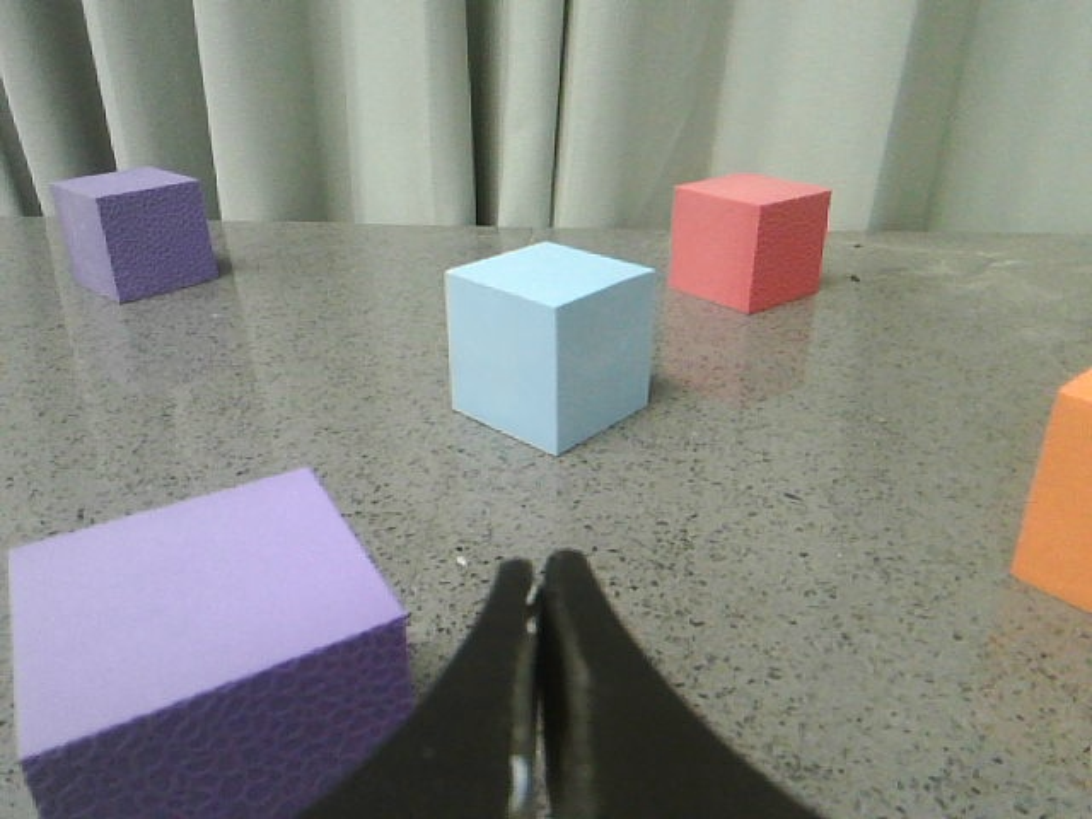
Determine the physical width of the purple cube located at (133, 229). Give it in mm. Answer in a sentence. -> The purple cube located at (133, 229) is approximately 79 millimeters in width.
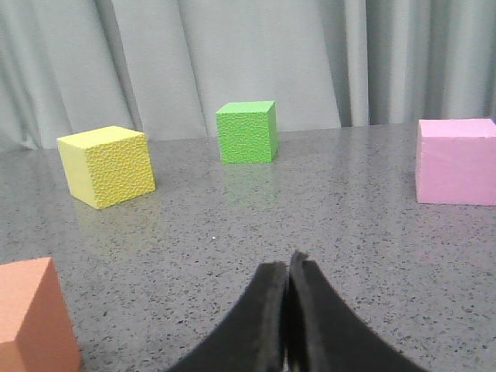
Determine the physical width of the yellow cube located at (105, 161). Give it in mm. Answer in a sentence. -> The yellow cube located at (105, 161) is approximately 84 millimeters in width.
